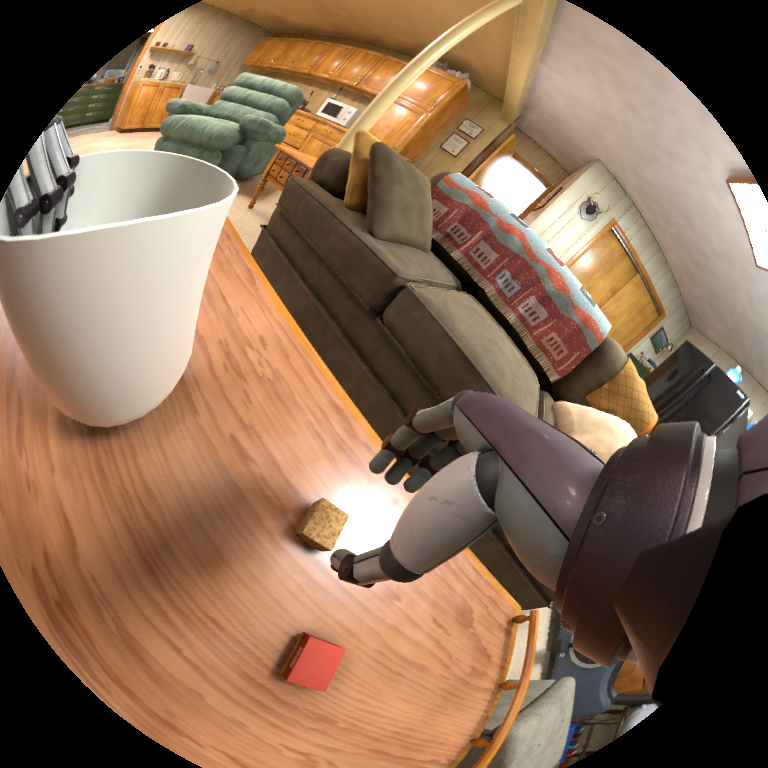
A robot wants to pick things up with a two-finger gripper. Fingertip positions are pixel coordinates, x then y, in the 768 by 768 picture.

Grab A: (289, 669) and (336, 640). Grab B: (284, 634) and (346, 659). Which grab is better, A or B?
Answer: B

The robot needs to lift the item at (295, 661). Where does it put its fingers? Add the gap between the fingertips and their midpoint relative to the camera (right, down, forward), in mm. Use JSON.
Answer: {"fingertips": [[281, 649], [338, 669]], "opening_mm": 62, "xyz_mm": [-68, 255, 128]}

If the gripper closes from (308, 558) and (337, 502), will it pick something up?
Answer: Yes

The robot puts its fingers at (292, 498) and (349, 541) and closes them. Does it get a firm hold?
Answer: Yes

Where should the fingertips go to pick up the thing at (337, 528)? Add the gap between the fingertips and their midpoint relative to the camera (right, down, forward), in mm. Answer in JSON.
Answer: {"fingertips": [[295, 510], [341, 540]], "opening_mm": 57, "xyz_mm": [-66, 144, 226]}

